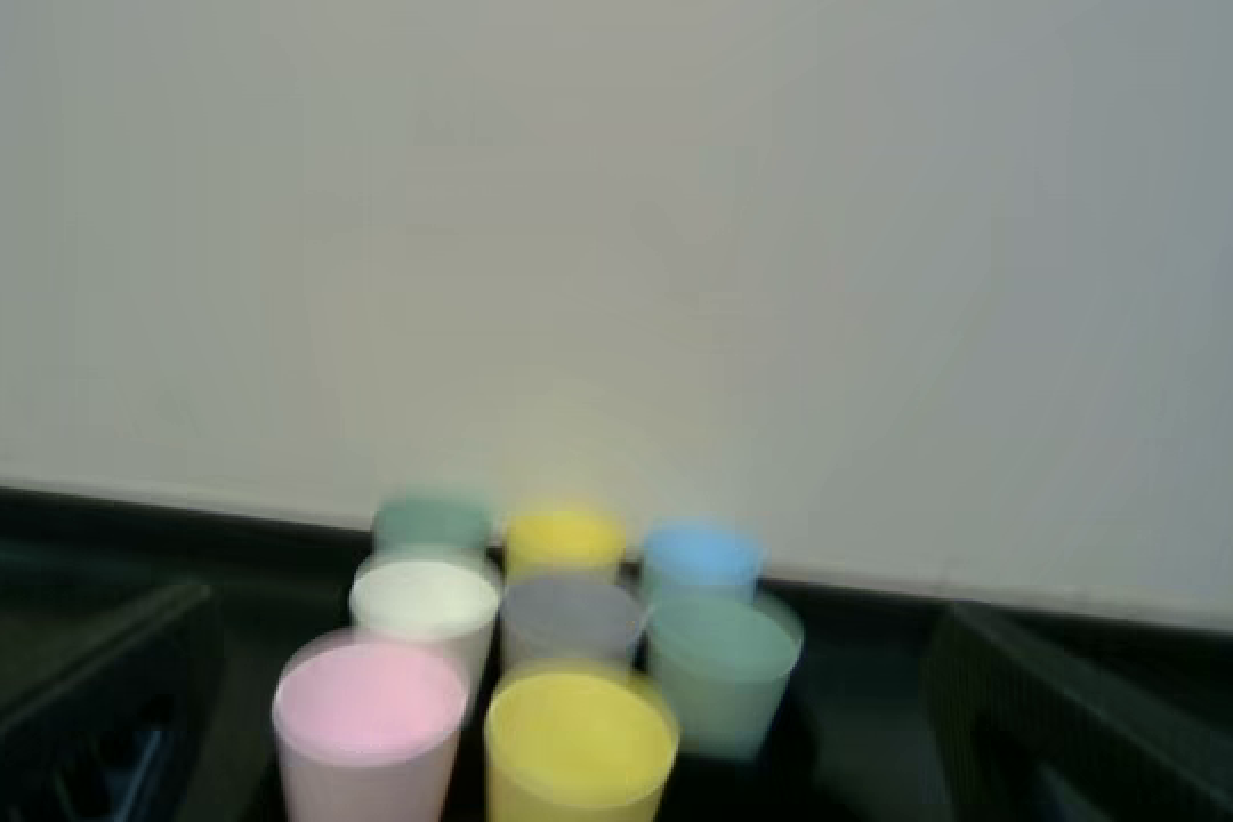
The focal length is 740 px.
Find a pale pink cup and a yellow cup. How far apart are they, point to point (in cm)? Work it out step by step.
Pale pink cup: at (373, 692), depth ~ 36.8 cm
Yellow cup: at (581, 720), depth ~ 37.5 cm
Difference in the image plane ~ 10.5 cm
Depth difference = 37.5 - 36.8 = 0.7 cm
Total distance = sqrt(difference in the image plane**2 + depth difference**2) = sqrt(10.5**2 + 0.7**2) = 10.5 cm
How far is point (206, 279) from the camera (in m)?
0.54
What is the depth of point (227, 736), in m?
0.40
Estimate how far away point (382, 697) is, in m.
0.37
